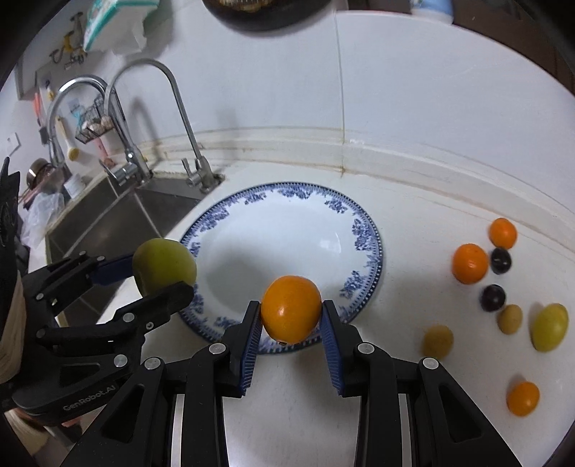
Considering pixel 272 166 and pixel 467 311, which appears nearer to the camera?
pixel 467 311

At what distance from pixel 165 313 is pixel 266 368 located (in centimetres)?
8.7

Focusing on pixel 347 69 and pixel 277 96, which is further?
pixel 277 96

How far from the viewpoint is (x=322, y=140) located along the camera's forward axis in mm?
308

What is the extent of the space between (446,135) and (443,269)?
182 millimetres

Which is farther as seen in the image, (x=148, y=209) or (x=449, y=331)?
(x=148, y=209)

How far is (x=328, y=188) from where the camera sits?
27.0cm

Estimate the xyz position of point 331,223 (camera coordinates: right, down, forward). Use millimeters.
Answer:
(45, -26, 239)

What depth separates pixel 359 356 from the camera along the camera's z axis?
0.236 feet

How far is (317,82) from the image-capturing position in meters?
0.246

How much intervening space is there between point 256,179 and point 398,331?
0.947 ft

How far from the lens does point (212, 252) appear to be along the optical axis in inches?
9.27

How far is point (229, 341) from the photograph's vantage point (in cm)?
8.2

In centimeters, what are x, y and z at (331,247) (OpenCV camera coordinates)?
(4.1, 0.0, 21.7)

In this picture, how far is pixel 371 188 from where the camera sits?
287mm

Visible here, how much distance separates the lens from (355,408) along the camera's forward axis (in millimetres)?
121

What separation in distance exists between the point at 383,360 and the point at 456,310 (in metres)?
0.147
